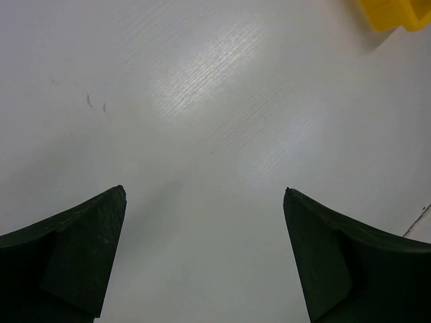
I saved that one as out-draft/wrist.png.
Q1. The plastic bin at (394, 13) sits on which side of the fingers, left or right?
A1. Right

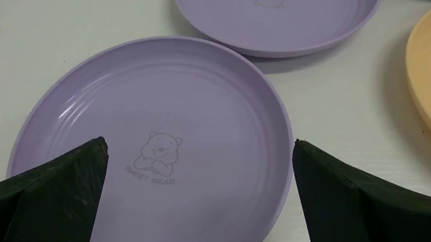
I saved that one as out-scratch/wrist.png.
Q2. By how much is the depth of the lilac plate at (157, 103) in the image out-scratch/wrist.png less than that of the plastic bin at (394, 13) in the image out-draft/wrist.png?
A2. 74 mm

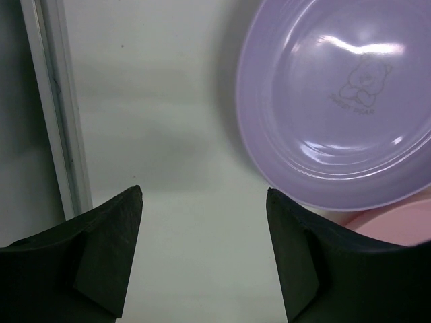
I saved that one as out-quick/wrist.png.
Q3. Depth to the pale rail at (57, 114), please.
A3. 204 mm

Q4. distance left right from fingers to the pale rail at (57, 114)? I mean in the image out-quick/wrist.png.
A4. Left 118 mm

